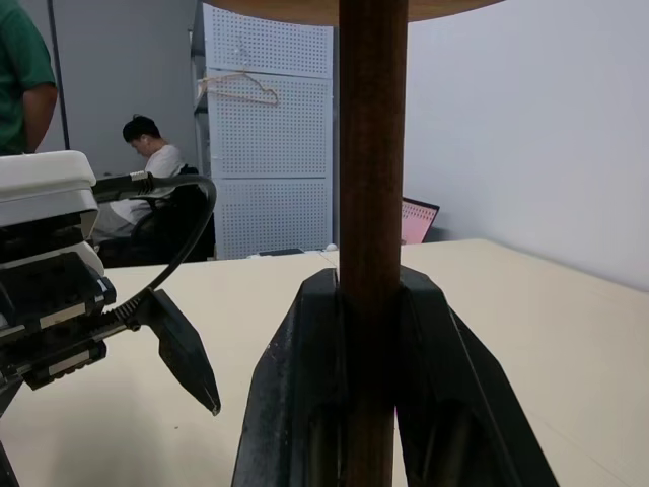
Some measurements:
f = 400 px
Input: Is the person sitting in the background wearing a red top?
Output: No, the seated person's top is white.
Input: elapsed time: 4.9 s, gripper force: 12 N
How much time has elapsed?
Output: 4.9 s
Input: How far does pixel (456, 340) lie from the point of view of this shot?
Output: 66 mm
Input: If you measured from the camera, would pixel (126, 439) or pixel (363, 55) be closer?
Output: pixel (363, 55)
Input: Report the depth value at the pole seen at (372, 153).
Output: 72 mm
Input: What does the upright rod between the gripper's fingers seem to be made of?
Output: It seems to be made of wood.
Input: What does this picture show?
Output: A black gripper holds a brown upright rod over a pale tabletop, with another robot arm at the left and people in the room behind.
